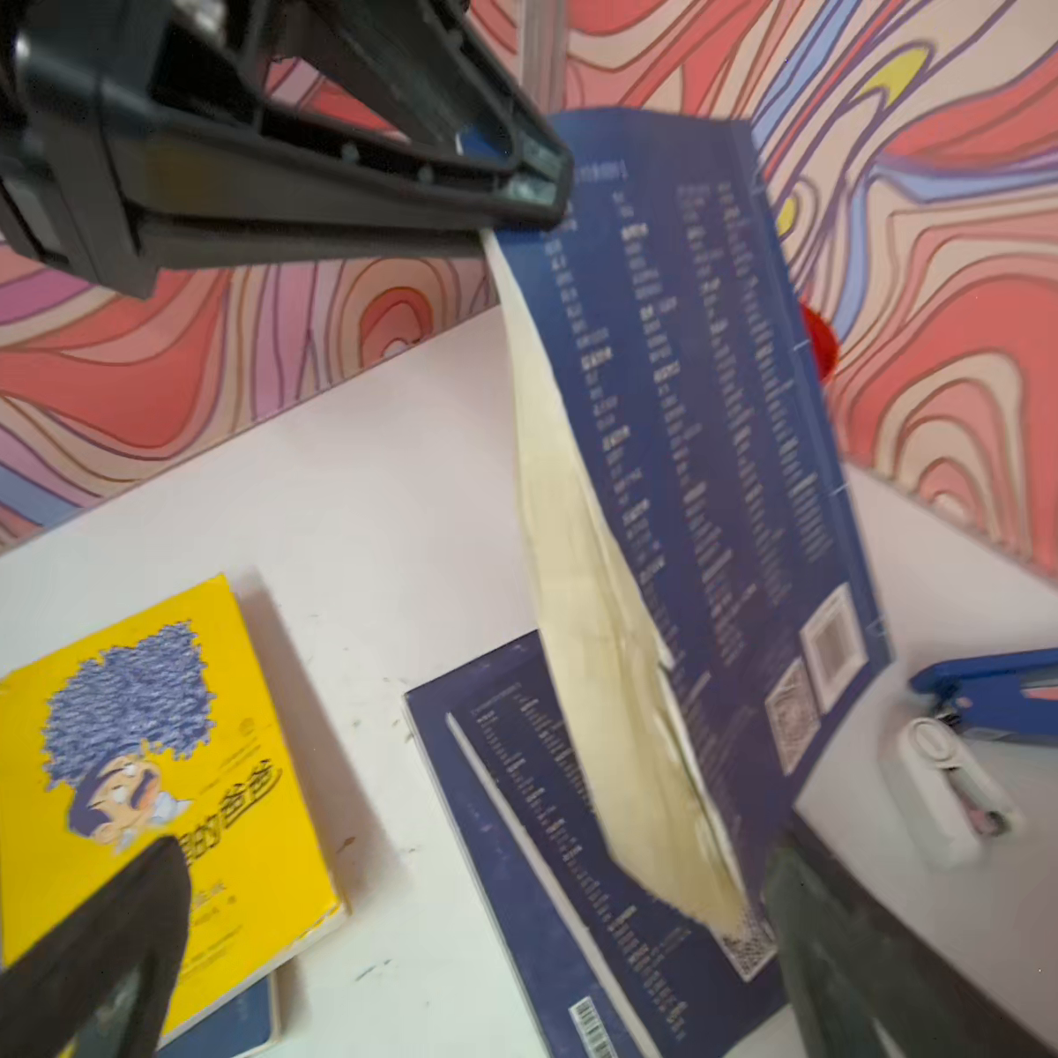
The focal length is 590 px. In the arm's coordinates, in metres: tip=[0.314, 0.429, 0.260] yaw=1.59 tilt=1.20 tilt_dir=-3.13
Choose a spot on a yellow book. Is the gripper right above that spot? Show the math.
Yellow book: at (137, 733)
Where the gripper would land: (473, 1024)
Gap right in the image ≈ -0.188 m
Gap up in the image ≈ 0.114 m
Image right, in the arm's axes = (cos(yaw), sin(yaw)) = (cos(1.59), sin(1.59)) = (-0.019, 1.000)
Image up, in the arm's axes = (-sin(yaw), cos(yaw)) = (-1.000, -0.019)
Move = gap right × image right + gap up × image up = -0.188 × (-0.019, 1.000) + 0.114 × (-1.000, -0.019) = (-0.110, -0.190) m
Target = tip + move = (0.314, 0.429) + (-0.110, -0.190) = (0.204, 0.239) m
Length of the move = √((-0.110)² + (-0.190)²) = 0.220 m
Lined up (within 0.02 m)? 0.220 ≥ 0.02, so no
